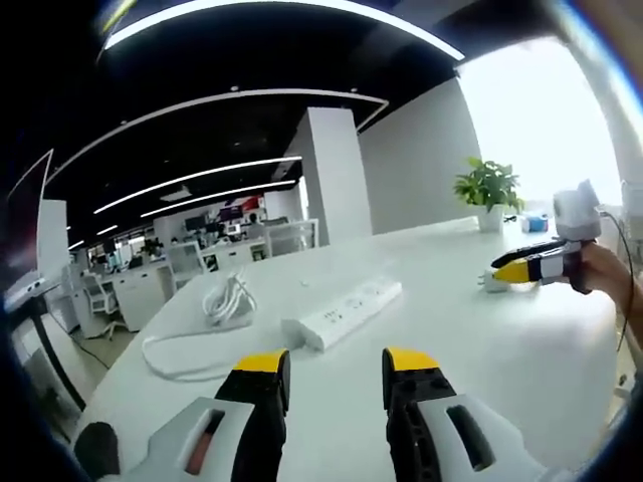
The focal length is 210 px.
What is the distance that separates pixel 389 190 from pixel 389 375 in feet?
11.745

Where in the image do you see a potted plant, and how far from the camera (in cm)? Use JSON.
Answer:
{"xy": [489, 192], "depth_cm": 71.9}

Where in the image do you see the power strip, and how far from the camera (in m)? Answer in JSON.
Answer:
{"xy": [342, 313], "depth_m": 0.287}

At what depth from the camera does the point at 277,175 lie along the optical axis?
17.934ft

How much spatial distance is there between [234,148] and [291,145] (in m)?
1.321

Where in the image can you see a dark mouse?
(96,449)

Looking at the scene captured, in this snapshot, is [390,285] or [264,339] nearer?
[264,339]

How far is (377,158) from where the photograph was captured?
344.5 cm

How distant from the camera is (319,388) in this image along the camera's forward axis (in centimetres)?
17.5

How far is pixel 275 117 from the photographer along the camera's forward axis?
3216 millimetres

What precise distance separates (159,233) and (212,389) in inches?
240.19

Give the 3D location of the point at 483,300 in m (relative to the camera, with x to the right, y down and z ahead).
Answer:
(0.245, 0.081, 0.267)

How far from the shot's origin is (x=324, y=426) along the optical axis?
0.419 ft

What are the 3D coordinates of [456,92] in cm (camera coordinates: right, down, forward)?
(153.9, -191.6, 169.3)

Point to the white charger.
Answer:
(493, 283)

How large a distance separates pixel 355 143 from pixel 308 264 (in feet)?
9.127

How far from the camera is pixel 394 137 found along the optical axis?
2933 mm

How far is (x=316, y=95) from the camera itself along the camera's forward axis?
8.885 ft

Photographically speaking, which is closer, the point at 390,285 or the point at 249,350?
the point at 249,350

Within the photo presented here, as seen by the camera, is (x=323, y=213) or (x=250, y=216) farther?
(x=250, y=216)

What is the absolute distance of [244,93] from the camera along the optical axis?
209.8cm
